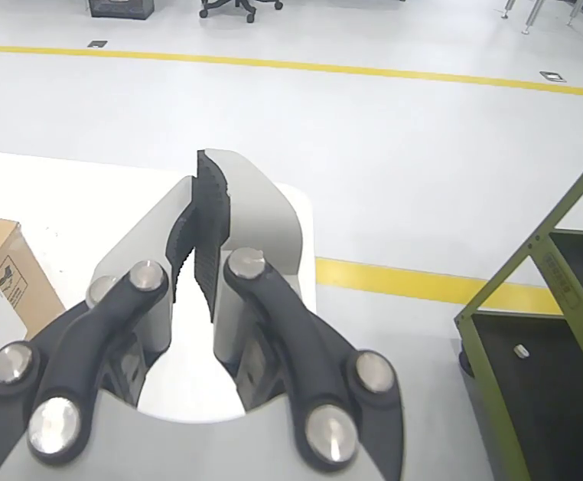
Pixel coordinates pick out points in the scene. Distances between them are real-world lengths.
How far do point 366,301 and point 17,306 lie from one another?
1036mm

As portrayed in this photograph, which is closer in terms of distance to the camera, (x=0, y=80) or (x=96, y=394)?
(x=96, y=394)

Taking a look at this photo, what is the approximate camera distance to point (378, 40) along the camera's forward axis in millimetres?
2482

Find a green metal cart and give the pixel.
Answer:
[567,325]

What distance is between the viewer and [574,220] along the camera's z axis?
1.601m

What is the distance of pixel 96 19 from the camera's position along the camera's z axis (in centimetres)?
231.8

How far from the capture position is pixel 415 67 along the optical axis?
89.88 inches

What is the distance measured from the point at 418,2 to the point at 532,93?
1.444 m

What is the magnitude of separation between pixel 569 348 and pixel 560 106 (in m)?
1.676

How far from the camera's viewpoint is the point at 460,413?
107.0 cm

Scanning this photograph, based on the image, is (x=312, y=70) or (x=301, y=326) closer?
(x=301, y=326)

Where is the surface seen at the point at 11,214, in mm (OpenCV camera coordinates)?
(-416, -30, 472)

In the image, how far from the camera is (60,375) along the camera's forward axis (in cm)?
6.1

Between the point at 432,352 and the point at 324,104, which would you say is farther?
the point at 324,104

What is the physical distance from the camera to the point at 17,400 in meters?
0.059

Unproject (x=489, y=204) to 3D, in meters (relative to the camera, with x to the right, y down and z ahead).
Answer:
(0.749, -0.141, 1.585)

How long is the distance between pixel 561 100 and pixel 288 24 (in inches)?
67.68

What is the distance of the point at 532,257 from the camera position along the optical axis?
2.780 feet
